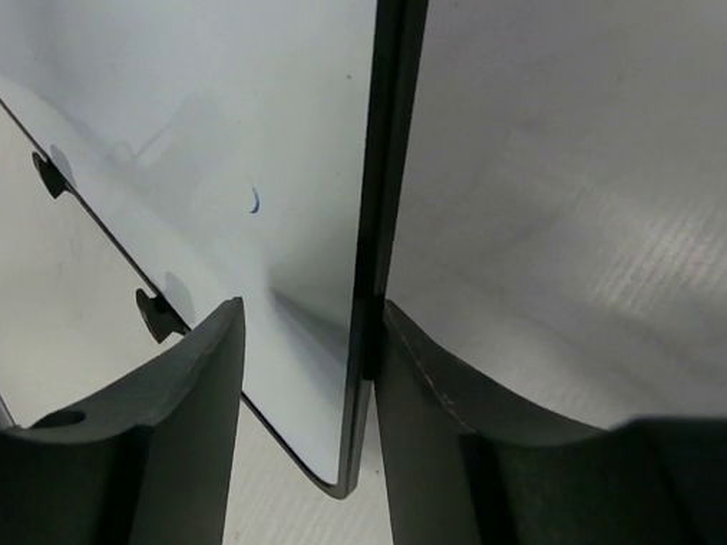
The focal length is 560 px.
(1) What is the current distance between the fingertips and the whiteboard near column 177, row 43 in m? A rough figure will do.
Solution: 0.08 meters
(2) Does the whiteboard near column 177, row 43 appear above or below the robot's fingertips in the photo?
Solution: above
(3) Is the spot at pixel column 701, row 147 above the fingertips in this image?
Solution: yes
